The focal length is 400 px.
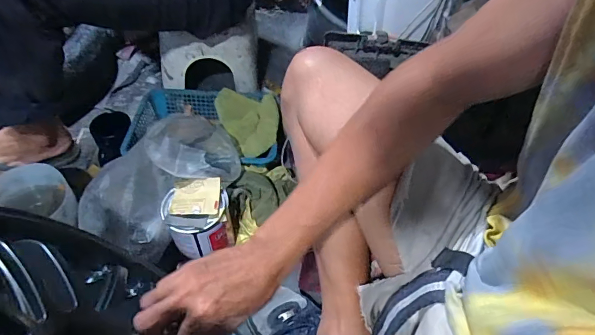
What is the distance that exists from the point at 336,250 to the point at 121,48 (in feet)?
2.719

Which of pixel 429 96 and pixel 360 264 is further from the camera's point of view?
pixel 360 264

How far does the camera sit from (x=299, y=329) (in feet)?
1.879

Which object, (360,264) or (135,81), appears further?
(135,81)

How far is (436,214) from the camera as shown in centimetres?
43.7

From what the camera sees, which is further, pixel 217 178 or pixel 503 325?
pixel 217 178

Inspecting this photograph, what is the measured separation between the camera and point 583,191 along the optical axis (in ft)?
0.732

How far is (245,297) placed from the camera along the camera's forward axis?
0.385 metres

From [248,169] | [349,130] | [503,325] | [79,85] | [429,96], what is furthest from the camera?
[79,85]

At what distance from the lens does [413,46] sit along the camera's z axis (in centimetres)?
60.9

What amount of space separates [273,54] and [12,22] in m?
0.666

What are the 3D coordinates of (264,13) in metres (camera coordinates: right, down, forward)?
(-0.105, -0.489, 1.280)

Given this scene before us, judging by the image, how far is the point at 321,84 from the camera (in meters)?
0.471

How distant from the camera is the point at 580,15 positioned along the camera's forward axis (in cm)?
23.2

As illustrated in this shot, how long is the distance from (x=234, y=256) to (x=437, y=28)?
460mm

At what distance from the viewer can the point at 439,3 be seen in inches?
23.38

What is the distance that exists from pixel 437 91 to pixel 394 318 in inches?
8.95

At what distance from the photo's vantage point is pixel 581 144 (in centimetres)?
26.2

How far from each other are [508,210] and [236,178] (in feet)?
1.556

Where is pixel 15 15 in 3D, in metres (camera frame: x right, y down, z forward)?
(-0.385, -0.207, 0.548)

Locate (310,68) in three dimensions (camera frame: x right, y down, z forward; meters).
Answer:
(0.016, -0.121, 0.490)

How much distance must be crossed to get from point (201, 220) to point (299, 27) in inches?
33.45

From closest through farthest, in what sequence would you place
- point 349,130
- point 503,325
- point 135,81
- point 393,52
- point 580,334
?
1. point 580,334
2. point 503,325
3. point 349,130
4. point 393,52
5. point 135,81
